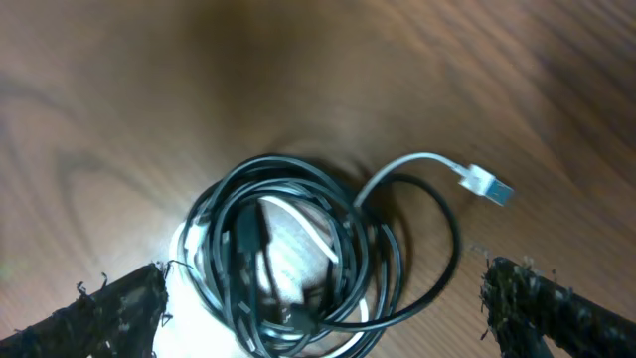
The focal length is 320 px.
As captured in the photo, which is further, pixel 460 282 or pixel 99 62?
pixel 99 62

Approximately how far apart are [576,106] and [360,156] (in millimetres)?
126

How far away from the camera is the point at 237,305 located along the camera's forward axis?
7.84 inches

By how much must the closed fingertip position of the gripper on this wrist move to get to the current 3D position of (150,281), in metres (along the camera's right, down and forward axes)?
(-0.043, -0.007, -0.010)

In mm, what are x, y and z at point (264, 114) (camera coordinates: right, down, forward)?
(-33, -41, 213)

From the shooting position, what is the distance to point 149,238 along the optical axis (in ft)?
0.746

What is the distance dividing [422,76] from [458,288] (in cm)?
13.1

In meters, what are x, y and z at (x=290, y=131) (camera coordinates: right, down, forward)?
(-0.016, -0.030, 0.210)

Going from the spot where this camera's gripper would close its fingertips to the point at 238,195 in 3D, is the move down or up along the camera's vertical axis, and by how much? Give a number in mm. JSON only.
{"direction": "up", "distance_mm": 24}

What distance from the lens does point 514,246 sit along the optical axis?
7.38 inches

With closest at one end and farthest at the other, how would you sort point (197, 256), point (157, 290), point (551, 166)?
point (157, 290) → point (551, 166) → point (197, 256)

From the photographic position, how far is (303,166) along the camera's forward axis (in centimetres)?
19.1

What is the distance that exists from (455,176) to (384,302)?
8.8cm

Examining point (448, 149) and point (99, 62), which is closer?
point (448, 149)

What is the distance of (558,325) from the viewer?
0.231 ft

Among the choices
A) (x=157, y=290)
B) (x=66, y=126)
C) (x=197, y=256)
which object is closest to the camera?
(x=157, y=290)

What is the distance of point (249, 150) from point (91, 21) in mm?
157

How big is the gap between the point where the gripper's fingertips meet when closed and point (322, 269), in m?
0.114

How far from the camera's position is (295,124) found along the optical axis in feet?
0.688

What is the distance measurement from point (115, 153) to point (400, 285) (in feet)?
0.712

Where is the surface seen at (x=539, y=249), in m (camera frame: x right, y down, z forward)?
(0.130, 0.041, 0.185)

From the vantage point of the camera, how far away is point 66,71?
0.786 ft

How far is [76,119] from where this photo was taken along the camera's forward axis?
23.8 cm

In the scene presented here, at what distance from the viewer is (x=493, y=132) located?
0.190 metres

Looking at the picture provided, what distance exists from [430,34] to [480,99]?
0.050m

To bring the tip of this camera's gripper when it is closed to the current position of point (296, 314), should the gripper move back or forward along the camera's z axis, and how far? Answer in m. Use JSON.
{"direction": "forward", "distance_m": 0.102}

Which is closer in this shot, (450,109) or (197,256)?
(450,109)
